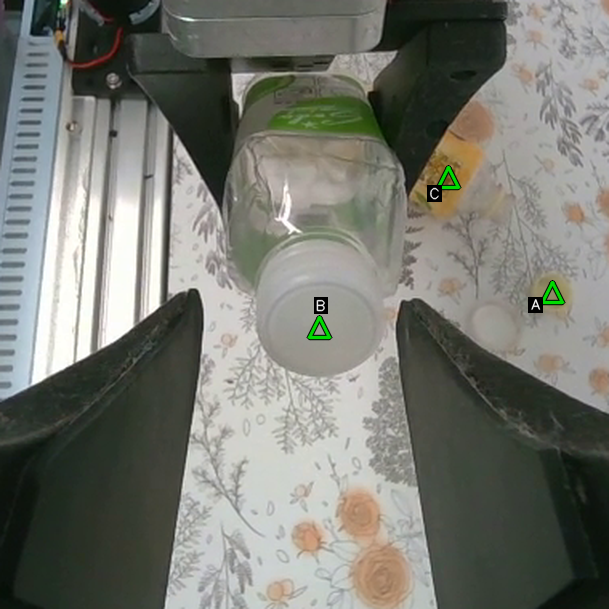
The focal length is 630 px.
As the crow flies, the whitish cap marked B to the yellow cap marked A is 0.40 m.
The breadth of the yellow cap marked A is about 0.03 m.
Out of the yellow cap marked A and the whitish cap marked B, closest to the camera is the whitish cap.
